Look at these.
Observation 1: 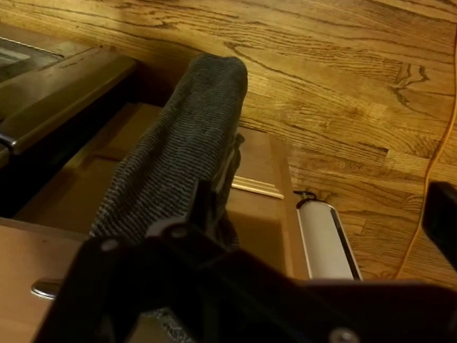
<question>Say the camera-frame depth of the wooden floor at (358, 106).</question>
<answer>101.3 cm.</answer>
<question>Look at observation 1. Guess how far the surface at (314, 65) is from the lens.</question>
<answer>97.7 cm.</answer>
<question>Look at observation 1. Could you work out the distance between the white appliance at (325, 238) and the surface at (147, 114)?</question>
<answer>49.7 cm.</answer>
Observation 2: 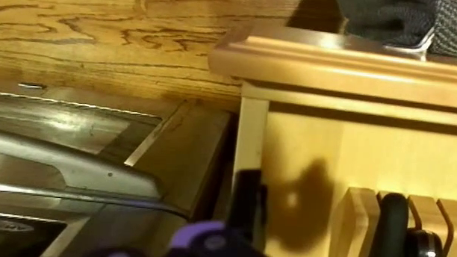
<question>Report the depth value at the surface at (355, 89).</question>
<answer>27.5 cm.</answer>
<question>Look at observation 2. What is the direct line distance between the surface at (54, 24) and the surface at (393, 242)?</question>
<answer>99.2 cm.</answer>
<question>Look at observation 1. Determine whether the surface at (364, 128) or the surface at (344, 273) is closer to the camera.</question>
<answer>The surface at (344, 273).</answer>
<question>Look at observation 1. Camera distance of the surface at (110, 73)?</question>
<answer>83.5 cm.</answer>
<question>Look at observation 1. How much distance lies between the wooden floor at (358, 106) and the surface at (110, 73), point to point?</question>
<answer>62.0 cm.</answer>
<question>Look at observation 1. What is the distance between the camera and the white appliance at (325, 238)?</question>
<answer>90.9 cm.</answer>
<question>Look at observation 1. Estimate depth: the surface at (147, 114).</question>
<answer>86.0 cm.</answer>
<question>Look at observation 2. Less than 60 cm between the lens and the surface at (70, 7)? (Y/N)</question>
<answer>N.</answer>
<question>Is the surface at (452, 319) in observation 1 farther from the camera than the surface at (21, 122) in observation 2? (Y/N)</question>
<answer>N.</answer>
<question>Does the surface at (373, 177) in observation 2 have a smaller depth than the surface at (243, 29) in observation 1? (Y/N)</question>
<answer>Y.</answer>
